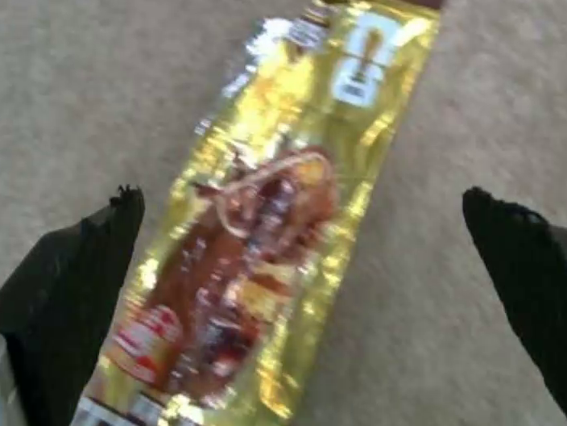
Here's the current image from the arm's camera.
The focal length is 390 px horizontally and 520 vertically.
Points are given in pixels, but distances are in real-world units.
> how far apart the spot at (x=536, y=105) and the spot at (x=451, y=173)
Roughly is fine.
Close to 48 mm.
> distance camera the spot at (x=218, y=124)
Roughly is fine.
Estimated at 158 mm.
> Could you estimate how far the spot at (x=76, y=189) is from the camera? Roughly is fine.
Somewhere near 166 mm.
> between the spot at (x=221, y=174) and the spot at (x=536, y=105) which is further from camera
My answer is the spot at (x=536, y=105).
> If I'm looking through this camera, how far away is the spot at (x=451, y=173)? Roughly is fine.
Roughly 169 mm.
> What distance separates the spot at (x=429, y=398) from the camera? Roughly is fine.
Estimated at 148 mm.
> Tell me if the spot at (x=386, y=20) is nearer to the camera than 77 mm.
No
